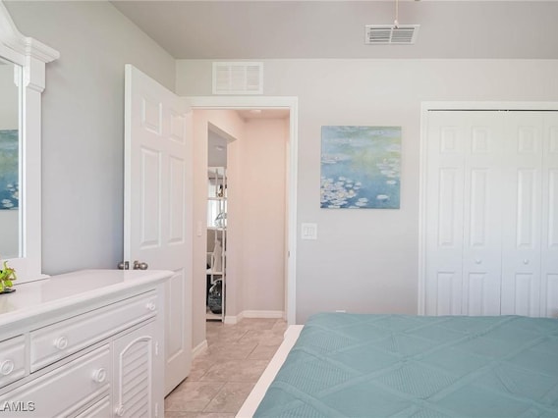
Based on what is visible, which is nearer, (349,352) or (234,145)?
(349,352)

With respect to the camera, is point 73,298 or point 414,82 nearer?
point 73,298

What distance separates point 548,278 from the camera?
307cm

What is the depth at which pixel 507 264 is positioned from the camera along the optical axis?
10.1ft

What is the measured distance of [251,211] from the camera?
4986 millimetres

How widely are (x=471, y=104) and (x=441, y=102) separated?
232 millimetres

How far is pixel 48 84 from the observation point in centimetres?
187

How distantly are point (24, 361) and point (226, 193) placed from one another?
3.48 m

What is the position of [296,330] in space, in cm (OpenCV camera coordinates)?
(9, 65, 207)

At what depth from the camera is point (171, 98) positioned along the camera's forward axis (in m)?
2.84

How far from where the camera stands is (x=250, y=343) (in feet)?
12.8

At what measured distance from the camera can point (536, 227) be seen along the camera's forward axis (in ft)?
10.1

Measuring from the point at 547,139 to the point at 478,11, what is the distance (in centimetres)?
135

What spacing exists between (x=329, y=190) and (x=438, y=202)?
882mm

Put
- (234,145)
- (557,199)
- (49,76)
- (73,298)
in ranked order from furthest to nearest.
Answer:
(234,145) > (557,199) > (49,76) > (73,298)

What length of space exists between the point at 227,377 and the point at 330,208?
158cm

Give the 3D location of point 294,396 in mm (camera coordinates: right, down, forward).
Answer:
(43, 535, 1098)

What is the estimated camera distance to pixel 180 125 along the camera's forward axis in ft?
9.77

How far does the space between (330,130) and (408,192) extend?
0.81 metres

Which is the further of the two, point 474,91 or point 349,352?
point 474,91

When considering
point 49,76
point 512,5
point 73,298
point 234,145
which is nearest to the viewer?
point 73,298

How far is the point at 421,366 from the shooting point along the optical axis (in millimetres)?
1329

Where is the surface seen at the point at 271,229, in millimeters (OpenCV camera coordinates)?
(-94, 258, 4938)
